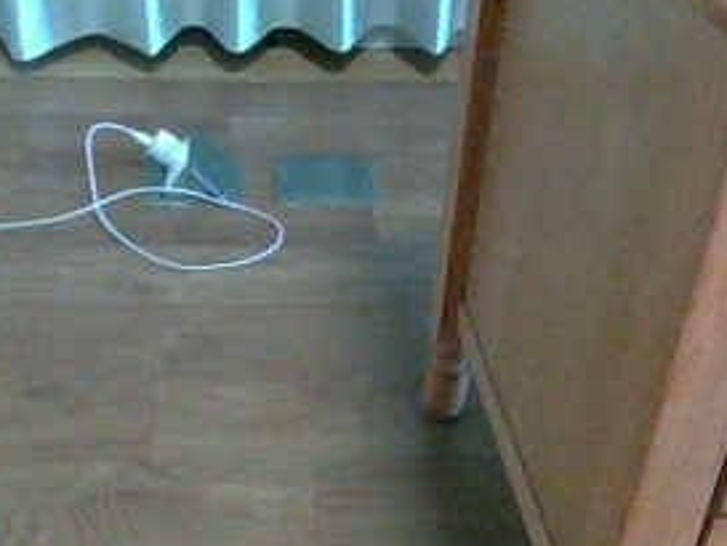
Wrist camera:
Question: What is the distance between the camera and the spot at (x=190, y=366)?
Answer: 978 millimetres

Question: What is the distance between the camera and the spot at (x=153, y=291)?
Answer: 1072 millimetres

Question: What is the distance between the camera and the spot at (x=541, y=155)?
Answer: 620 millimetres

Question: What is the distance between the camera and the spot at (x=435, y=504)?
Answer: 851 millimetres

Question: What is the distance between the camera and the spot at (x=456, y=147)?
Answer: 789 millimetres

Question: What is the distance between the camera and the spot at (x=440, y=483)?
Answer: 872 millimetres

